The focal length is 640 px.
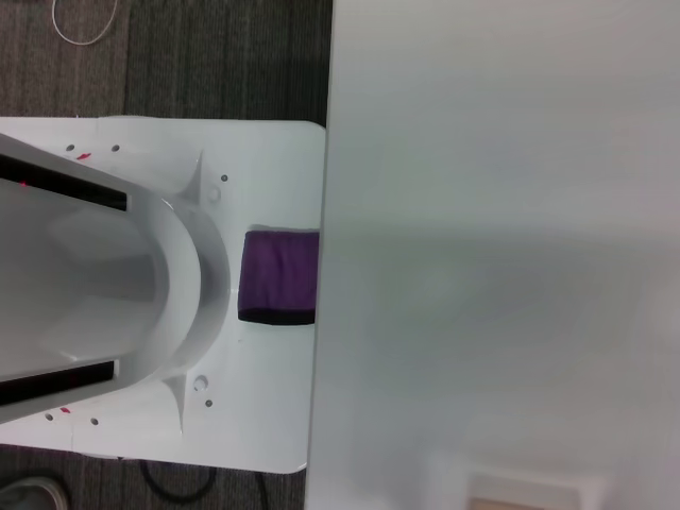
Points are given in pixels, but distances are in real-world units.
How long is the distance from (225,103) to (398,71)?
3.051ft

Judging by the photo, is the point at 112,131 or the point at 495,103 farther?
the point at 112,131

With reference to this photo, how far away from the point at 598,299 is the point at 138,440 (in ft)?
2.211

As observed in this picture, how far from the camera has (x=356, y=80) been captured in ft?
0.669

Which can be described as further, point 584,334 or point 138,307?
point 138,307

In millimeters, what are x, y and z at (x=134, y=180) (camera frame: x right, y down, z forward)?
(-254, -91, 773)

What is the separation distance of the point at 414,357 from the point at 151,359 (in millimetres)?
485

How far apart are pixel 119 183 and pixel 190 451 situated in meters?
0.324

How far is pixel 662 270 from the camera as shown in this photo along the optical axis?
0.185 metres

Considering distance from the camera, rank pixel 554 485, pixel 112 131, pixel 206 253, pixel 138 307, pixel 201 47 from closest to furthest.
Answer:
pixel 554 485 → pixel 138 307 → pixel 206 253 → pixel 112 131 → pixel 201 47

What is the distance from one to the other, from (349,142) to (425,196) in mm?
30

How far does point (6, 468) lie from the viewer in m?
1.063

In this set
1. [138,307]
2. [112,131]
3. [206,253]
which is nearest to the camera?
[138,307]

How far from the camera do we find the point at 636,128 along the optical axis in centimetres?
18.9

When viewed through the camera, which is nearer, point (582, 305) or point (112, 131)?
point (582, 305)

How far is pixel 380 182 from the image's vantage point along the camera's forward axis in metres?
0.201

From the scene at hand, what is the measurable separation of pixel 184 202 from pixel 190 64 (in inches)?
18.05

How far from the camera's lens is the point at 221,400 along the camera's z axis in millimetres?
738

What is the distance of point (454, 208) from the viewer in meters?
0.196

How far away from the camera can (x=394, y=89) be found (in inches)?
7.94

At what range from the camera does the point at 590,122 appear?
19.1 centimetres

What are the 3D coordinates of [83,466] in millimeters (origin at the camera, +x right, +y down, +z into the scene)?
(-423, 338, 1042)

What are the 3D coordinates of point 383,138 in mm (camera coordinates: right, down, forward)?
(11, -37, 201)
